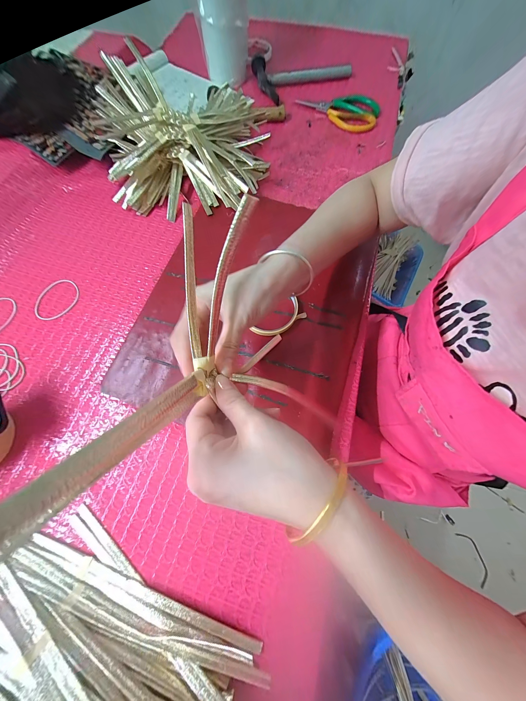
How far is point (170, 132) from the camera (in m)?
0.34
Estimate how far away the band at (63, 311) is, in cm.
36.2
